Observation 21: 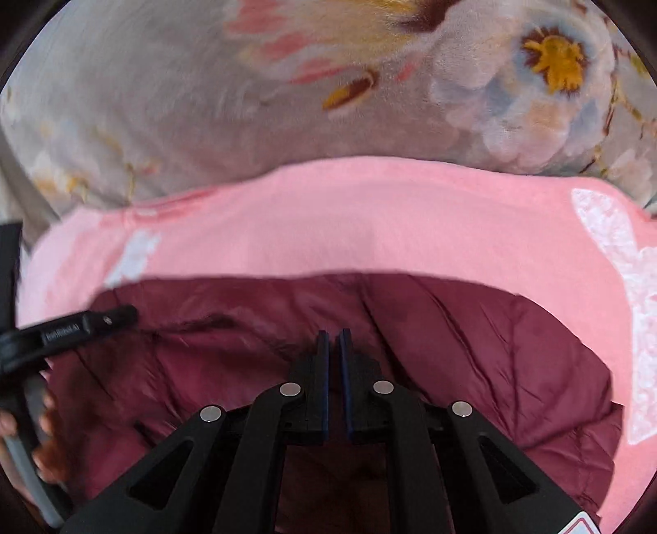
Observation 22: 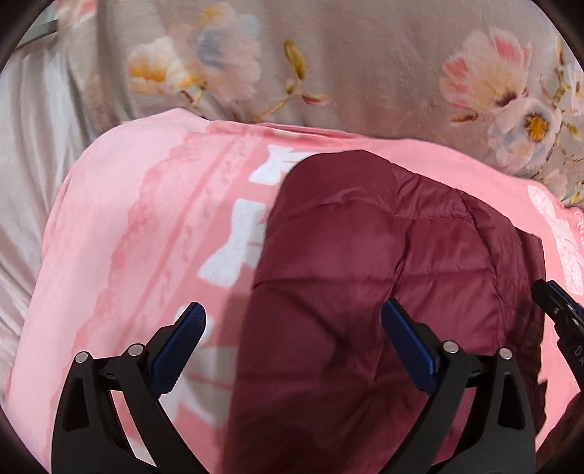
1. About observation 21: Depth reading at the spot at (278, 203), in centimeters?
22.5
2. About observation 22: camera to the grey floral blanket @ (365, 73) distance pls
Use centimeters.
25.0
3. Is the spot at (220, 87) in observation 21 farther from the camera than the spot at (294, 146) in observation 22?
no
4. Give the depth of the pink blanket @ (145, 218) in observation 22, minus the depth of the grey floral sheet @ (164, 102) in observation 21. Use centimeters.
8.1
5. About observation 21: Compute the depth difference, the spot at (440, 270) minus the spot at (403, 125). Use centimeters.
-4.1
